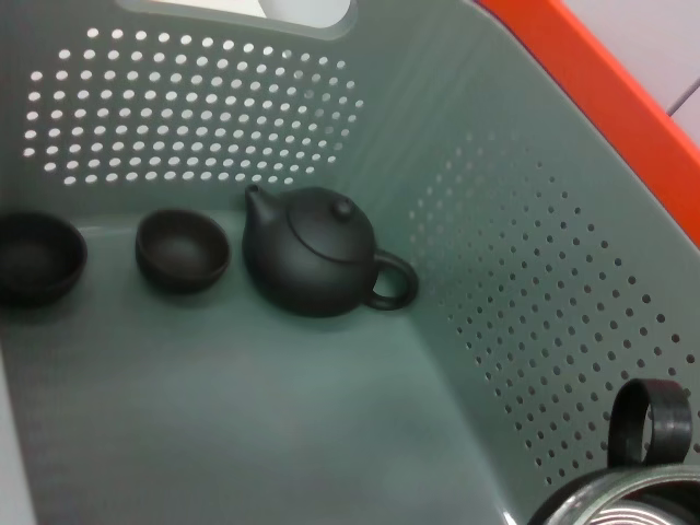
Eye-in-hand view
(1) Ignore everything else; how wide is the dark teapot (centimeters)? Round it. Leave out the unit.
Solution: 9
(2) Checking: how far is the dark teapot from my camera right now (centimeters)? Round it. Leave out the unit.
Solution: 35
